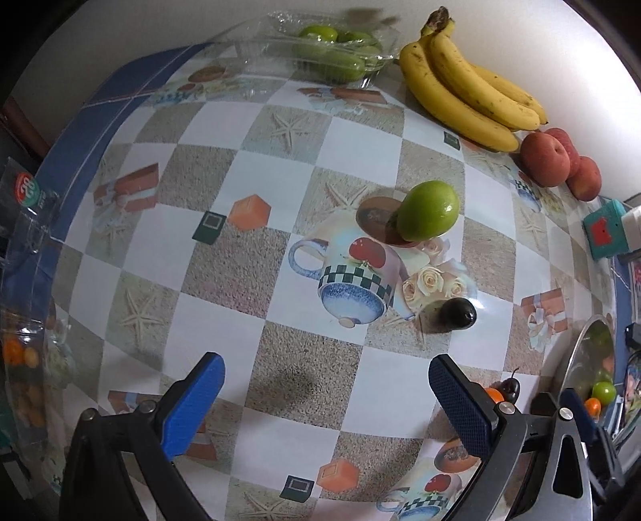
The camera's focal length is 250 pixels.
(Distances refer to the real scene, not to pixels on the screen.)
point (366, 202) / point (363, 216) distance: 1.2 cm
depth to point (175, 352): 14.7 cm
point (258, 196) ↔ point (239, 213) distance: 1.9 cm
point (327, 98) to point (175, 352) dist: 26.5 cm
